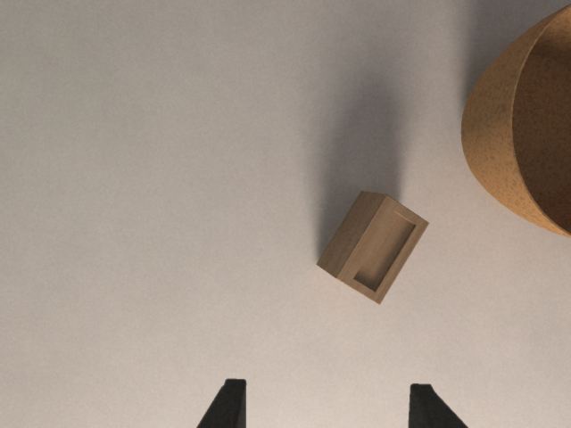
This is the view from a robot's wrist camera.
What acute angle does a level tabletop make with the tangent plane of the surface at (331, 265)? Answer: approx. 90°
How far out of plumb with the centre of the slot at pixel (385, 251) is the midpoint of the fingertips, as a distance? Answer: approx. 4 in
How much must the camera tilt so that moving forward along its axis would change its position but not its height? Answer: approx. 77°
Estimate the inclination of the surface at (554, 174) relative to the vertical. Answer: approx. 90°
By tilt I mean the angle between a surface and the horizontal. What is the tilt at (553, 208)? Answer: approx. 69°
